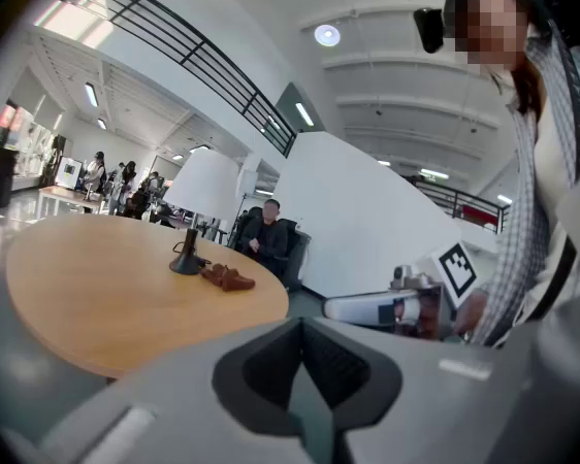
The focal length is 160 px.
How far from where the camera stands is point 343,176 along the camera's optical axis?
2.846 metres

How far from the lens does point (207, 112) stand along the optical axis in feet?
6.766

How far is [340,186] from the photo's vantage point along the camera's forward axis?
2.849 metres

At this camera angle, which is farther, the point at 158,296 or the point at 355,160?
the point at 355,160

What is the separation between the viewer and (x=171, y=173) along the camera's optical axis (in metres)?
5.296

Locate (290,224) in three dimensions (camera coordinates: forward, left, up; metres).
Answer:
(2.093, -0.007, 0.106)

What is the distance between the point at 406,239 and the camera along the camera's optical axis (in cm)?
209.9

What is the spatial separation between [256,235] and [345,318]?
1.682 meters

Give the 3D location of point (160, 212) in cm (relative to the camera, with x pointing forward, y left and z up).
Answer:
(224.9, 222.9, 36.1)

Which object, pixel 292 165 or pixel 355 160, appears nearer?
pixel 355 160

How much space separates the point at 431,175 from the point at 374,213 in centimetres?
462.3

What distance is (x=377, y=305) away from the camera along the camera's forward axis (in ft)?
0.443

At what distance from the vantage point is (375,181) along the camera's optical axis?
251.5 centimetres

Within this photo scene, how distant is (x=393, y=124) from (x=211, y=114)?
16.841ft

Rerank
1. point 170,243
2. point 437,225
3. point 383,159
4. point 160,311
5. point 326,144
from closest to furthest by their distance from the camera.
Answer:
point 160,311 < point 170,243 < point 437,225 < point 326,144 < point 383,159

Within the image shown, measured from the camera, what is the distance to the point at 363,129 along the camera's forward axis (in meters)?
4.716

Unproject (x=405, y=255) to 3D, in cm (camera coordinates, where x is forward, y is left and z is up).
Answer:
(206.6, -179.3, -34.1)

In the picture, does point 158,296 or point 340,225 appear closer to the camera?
point 158,296

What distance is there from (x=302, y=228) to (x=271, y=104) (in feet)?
9.390

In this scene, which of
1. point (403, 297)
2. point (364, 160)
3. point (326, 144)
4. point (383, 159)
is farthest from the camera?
point (383, 159)

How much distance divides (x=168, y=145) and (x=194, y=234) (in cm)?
568.7

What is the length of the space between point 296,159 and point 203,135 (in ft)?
7.333

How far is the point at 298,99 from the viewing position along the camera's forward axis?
4.041 m
